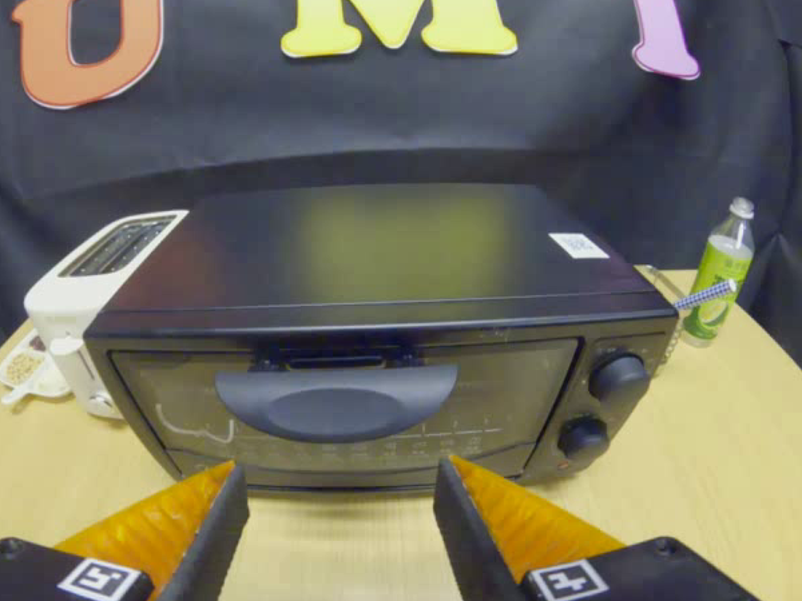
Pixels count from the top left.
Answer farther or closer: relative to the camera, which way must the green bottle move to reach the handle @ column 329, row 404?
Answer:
closer
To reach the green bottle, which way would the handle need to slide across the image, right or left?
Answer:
right
